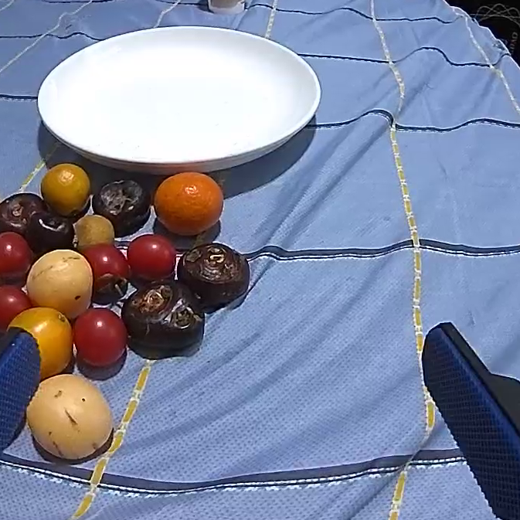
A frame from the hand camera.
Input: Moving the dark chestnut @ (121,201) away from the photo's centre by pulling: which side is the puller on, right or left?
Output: left
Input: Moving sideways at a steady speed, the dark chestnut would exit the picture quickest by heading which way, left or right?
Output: left
